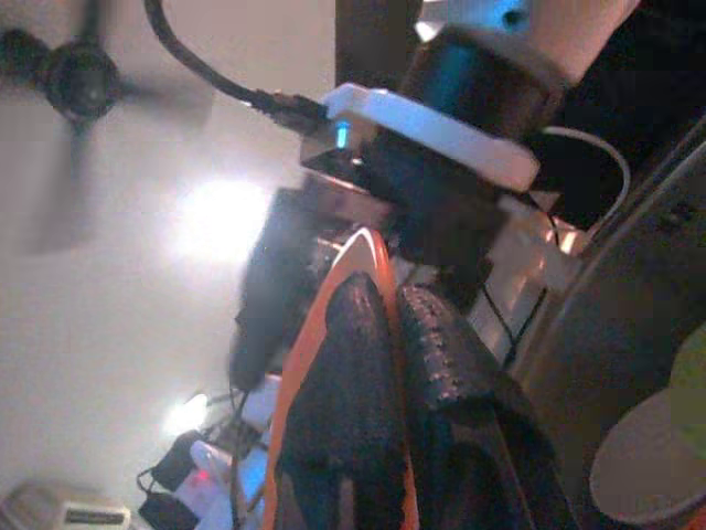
- what is distance of pixel x=415, y=393 to the camera
Roughly is fine.
- About 7 centimetres.
- What's the camera's distance to pixel x=517, y=436? Roughly is fine.
- About 6 centimetres.
- Straight-line distance, pixel x=672, y=156 to pixel x=517, y=436? Roughly is fine.
- About 49 centimetres.
